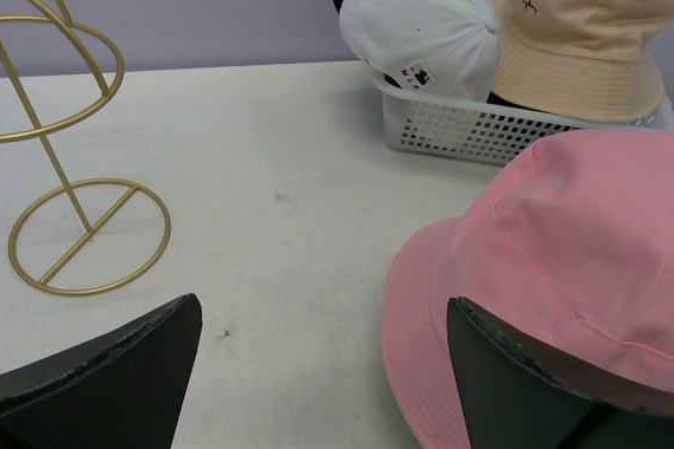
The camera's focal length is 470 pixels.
**Question:** Horizontally in the photo, is the path from the white cap at (426, 27) to the pink hat to the right or to the left?
**Answer:** right

**Question:** How should the gripper move sideways to line up with the basket at (457, 128): to the left or to the right?
**Answer:** right

**Question:** Is the pink hat supposed to come closer to the camera or go farther from the camera to get to the basket at (457, 128)?
**Answer:** farther

**Question:** vertically in the picture, does the white cap at (426, 27) go down or up to reach the basket at (457, 128)?
**Answer:** down

**Question:** Along the camera's depth axis, is the pink hat closer or farther than the white cap at (426, 27)?
**Answer:** closer

**Question:** If the robot picked up the pink hat and carried it over to the basket at (457, 128), would it move up or down in the image?
**Answer:** up

